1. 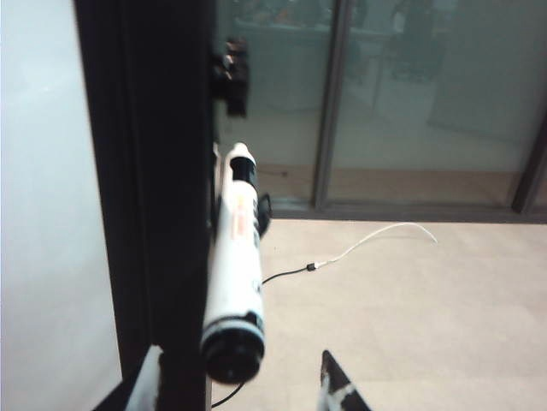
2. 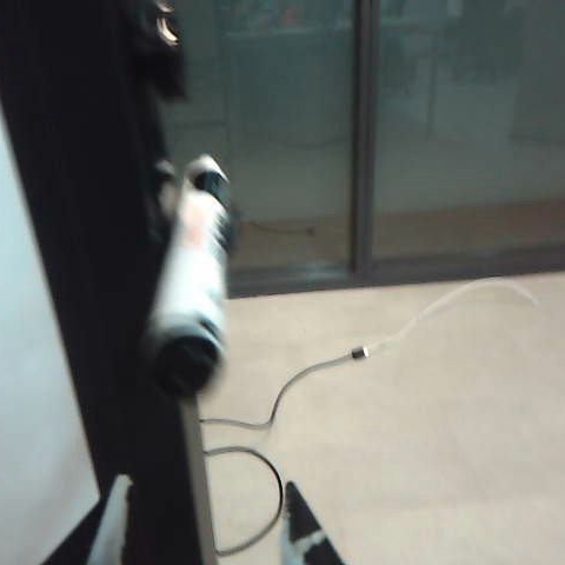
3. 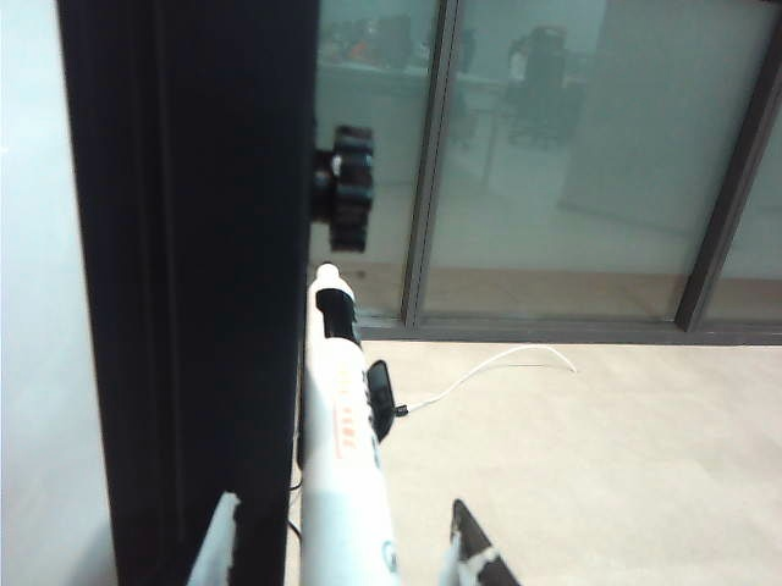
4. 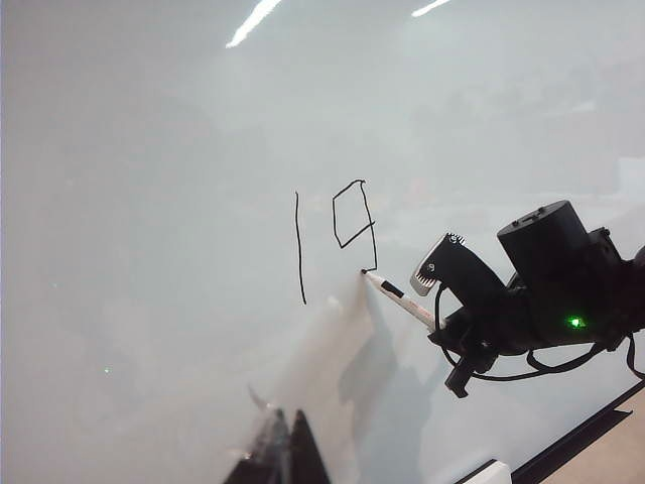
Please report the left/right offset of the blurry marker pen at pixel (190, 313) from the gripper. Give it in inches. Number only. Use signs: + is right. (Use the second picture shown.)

-0.2

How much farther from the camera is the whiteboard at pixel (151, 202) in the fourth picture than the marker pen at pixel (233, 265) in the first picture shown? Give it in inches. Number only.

13.1

